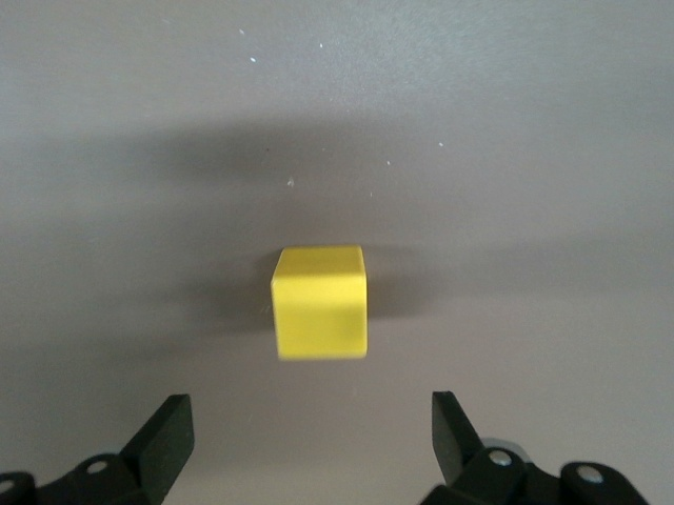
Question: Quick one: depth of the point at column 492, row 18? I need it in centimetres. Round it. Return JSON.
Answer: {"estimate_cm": 22}

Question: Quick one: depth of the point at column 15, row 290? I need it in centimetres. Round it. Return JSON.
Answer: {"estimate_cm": 28}

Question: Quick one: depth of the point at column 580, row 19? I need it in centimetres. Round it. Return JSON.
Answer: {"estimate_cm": 22}

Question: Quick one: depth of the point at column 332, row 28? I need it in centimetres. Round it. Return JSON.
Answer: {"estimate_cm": 22}

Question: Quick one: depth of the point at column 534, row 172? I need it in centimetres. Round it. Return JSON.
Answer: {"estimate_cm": 25}

